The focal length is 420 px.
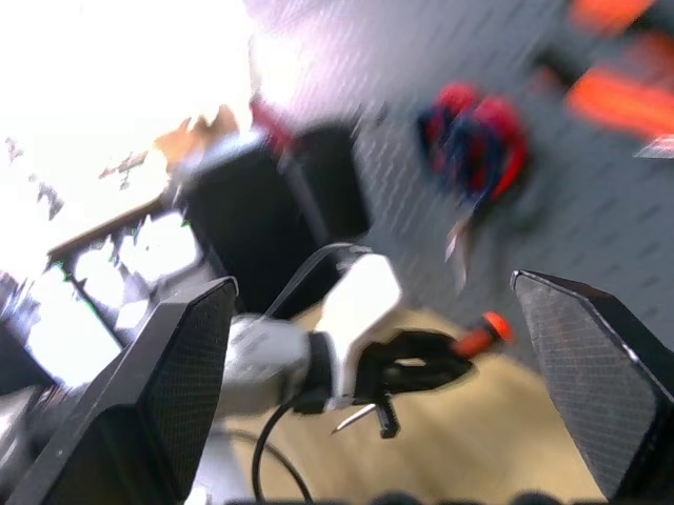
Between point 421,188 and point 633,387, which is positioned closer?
point 633,387

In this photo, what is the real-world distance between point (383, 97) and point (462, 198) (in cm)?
13.6

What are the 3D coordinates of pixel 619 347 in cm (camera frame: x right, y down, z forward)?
(4.8, 1.6, 6.8)

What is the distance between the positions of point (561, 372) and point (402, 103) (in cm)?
36.5

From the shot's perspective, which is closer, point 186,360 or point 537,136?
point 186,360

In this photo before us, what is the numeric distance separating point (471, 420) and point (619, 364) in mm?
354

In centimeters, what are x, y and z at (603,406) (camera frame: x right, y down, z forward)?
(4.8, 2.7, 7.2)

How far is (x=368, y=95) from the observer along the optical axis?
452 millimetres

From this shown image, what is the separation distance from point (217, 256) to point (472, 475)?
2.144 ft

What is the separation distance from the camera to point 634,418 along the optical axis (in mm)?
65

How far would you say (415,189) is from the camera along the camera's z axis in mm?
464

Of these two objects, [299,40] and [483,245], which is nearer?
[483,245]

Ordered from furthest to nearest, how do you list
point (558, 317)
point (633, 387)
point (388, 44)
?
point (388, 44), point (558, 317), point (633, 387)

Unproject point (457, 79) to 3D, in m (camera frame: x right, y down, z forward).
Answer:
(0.101, -0.140, 0.330)

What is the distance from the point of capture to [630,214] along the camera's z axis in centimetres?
26.6

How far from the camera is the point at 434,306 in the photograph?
570 millimetres

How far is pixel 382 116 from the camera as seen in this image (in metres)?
0.446

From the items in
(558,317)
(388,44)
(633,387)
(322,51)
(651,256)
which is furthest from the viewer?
(322,51)

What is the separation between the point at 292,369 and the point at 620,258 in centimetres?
24.9

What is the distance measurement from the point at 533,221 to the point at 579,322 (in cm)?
28.6

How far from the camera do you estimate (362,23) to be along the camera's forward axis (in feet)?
1.314

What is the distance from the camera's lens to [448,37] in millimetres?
317

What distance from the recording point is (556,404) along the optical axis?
8.9cm
